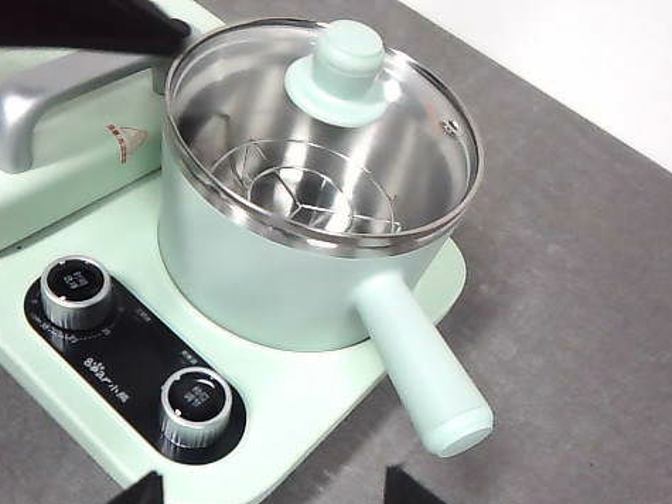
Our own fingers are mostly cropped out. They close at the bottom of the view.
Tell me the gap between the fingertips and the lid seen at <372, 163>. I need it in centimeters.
Approx. 26.6 cm.
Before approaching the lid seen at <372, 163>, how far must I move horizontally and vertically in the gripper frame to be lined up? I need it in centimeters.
Right 5.4 cm; up 3.4 cm.
